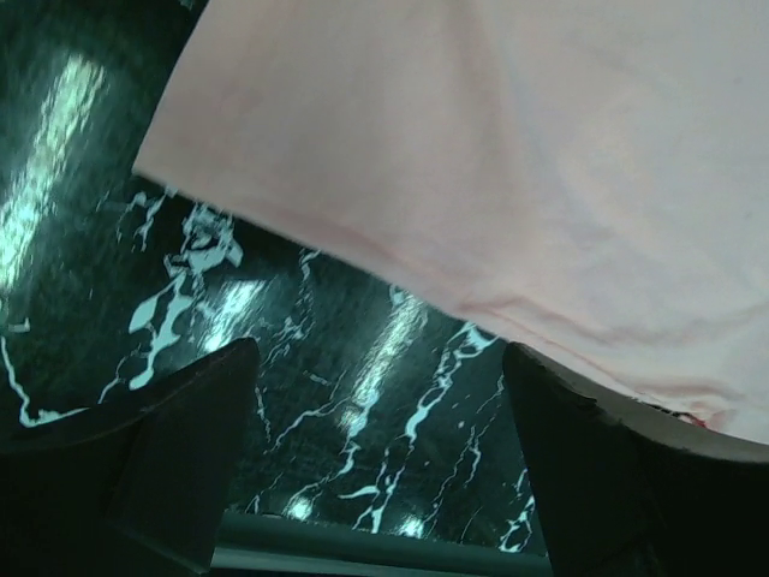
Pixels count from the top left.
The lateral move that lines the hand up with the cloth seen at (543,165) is 0.077 meters to the right.
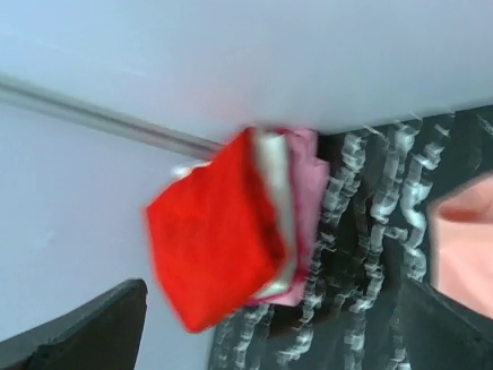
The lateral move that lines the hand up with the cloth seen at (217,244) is 0.066 meters to the left.
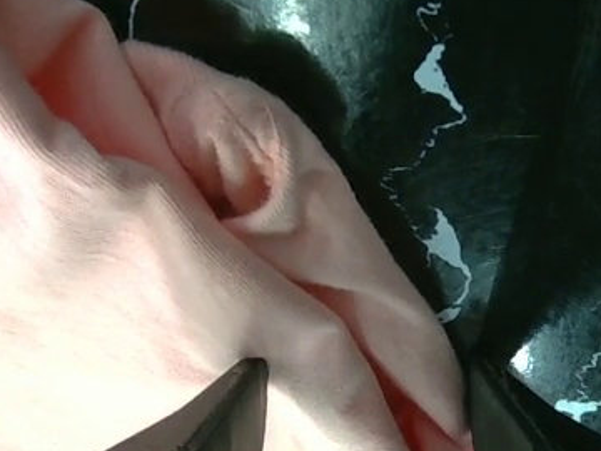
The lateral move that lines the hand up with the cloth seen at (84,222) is 0.044 meters to the left.
